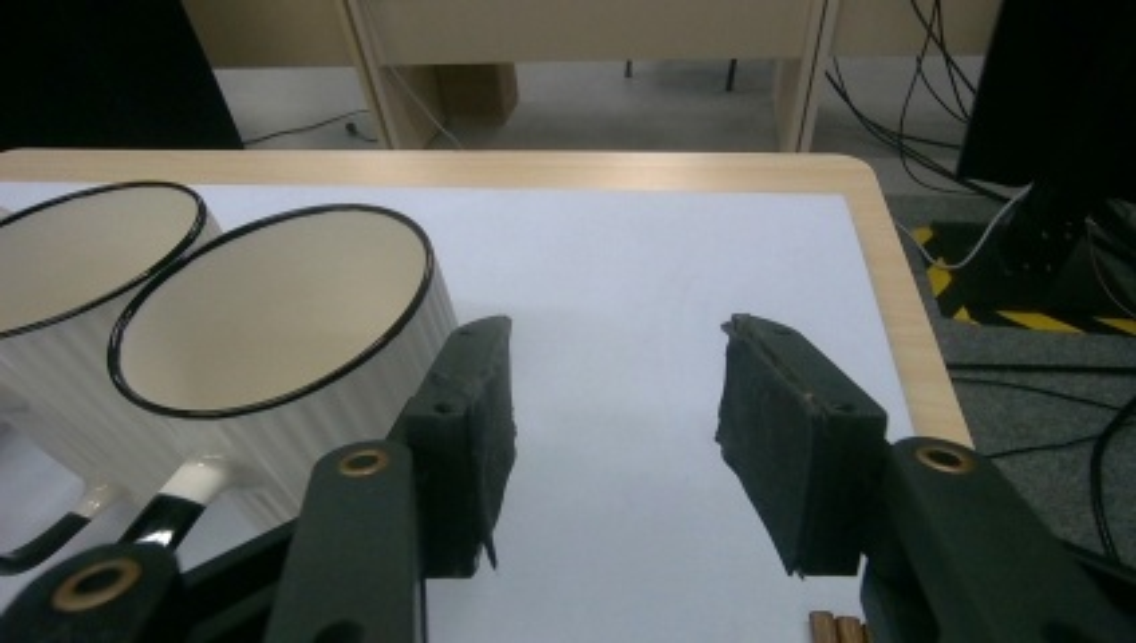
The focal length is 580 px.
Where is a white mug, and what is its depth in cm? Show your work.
Pixel: (97, 239)
Edge pixels: (109, 186), (109, 499)
Span in pixels = 499 - 186 = 313 px
True span: about 11.4 cm
Depth = focal length * true span / span in pixels = 580 * 11.4 / 313 = 21.1 cm
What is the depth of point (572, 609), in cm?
18.3
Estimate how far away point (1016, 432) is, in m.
0.979
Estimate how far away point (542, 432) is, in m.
0.235
